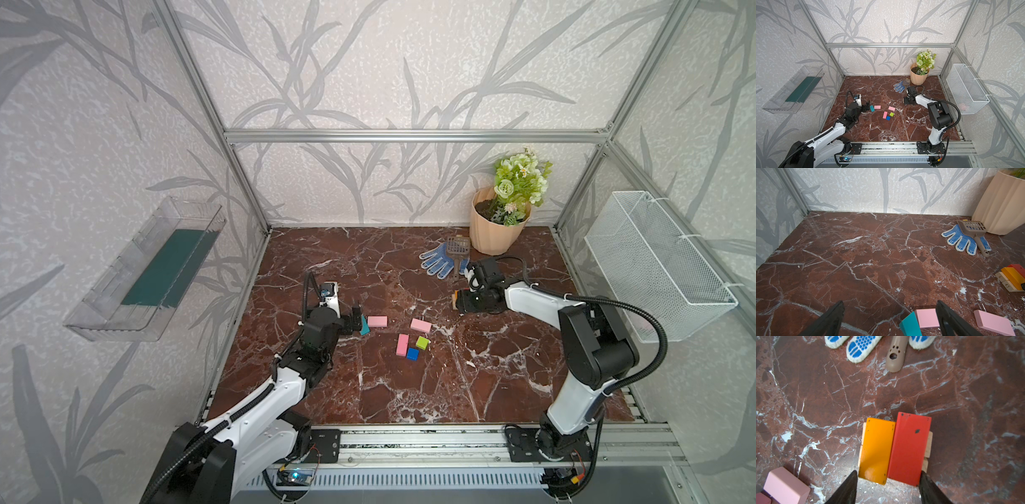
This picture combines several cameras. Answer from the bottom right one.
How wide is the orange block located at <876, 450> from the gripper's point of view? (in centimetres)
3.0cm
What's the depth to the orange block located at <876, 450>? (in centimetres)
9.2cm
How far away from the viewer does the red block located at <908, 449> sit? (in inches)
3.4in
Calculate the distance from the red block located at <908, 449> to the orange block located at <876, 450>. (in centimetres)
3.0cm
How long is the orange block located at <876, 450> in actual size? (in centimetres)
5.7cm
